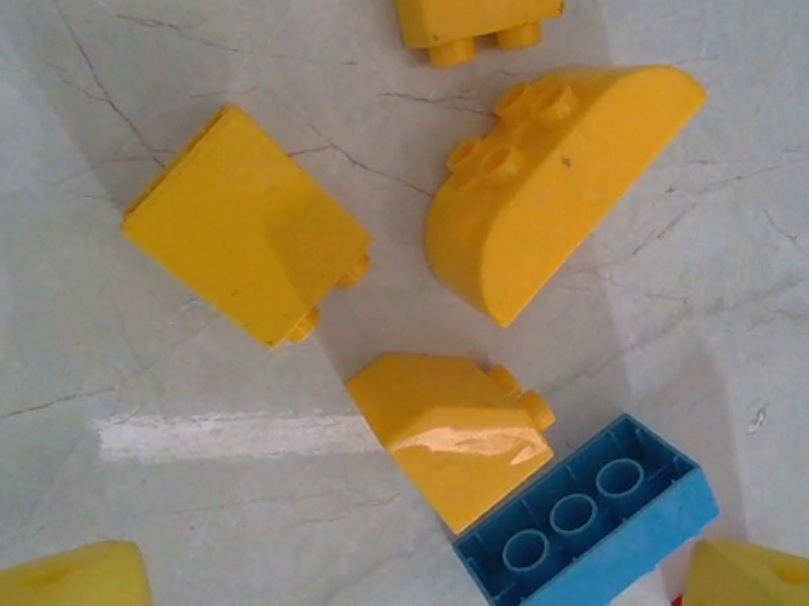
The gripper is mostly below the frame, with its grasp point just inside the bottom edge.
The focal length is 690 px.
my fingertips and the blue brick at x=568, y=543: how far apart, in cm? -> 10.0
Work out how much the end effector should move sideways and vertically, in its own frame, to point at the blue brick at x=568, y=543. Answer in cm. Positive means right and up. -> (4.1, -6.1)
